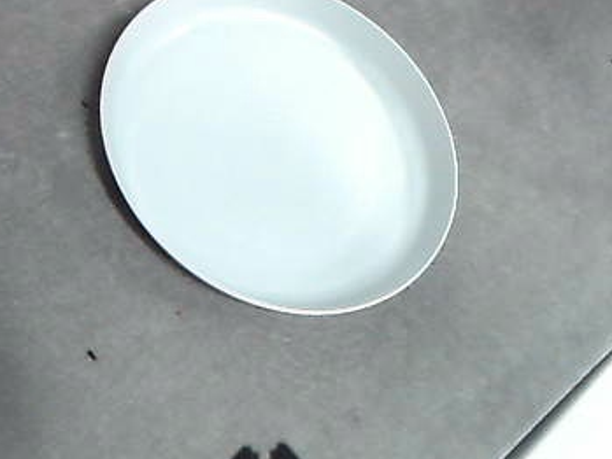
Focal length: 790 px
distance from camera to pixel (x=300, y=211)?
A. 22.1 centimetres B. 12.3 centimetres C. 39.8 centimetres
C. 39.8 centimetres
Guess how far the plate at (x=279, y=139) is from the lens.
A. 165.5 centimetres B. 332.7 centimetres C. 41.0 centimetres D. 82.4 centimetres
C. 41.0 centimetres
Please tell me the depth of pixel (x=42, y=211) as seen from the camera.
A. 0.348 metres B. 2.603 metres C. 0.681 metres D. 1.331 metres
A. 0.348 metres
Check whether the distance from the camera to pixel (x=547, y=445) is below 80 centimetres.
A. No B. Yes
B. Yes
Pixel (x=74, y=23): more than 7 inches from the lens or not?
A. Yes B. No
A. Yes
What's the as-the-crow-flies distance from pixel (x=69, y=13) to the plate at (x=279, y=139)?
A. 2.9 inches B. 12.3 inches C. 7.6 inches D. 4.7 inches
D. 4.7 inches
